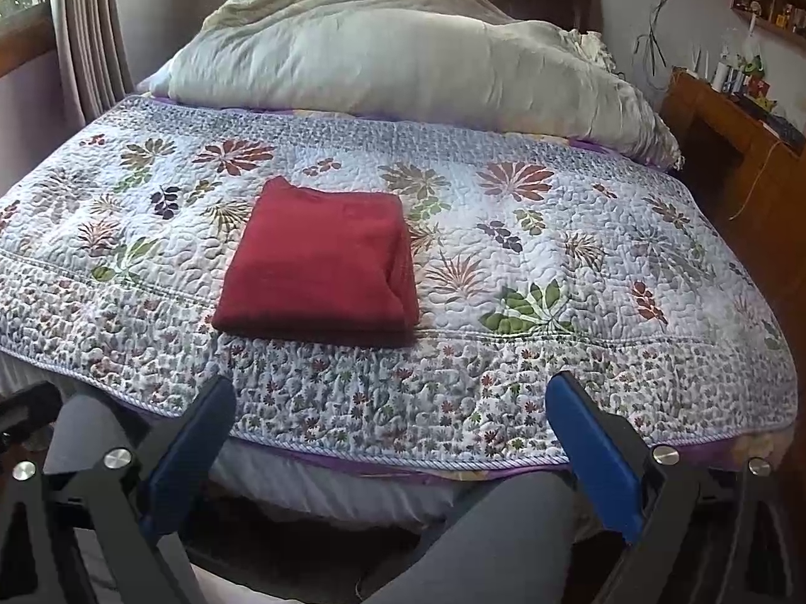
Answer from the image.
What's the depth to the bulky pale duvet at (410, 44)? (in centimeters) The bulky pale duvet at (410, 44) sits 85.3 cm from the camera.
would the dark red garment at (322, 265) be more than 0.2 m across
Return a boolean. true
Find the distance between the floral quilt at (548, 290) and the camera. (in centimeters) The depth of the floral quilt at (548, 290) is 51.5 cm.
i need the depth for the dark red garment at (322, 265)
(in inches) The dark red garment at (322, 265) has a depth from the camera of 18.6 in.
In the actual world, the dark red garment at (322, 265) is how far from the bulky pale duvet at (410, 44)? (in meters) The distance of the dark red garment at (322, 265) from the bulky pale duvet at (410, 44) is about 0.683 m.
